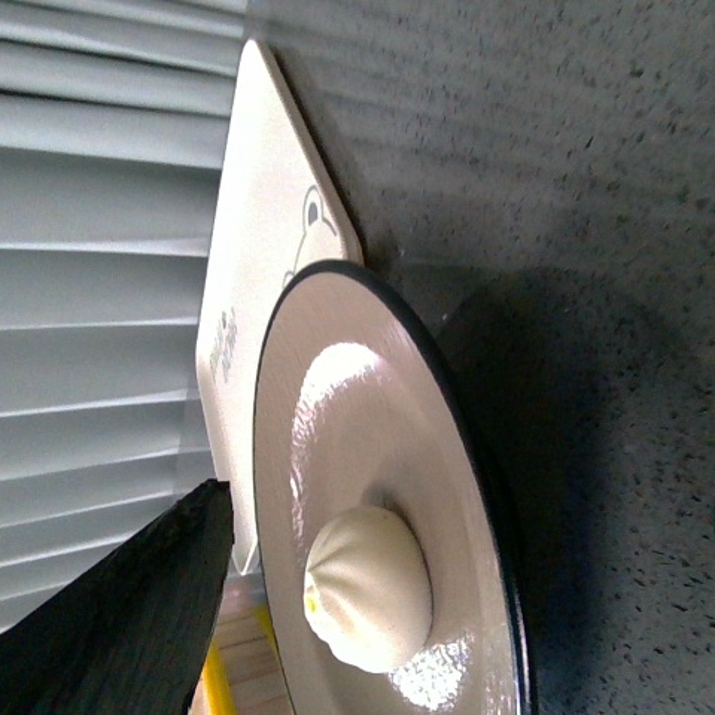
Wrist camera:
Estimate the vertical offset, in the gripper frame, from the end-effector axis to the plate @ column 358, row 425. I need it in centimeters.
It's 8.3 centimeters down in the gripper's frame.

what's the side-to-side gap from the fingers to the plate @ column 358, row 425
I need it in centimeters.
It comes to 3.1 centimeters left.

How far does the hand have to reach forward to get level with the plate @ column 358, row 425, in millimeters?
About 135 millimeters.

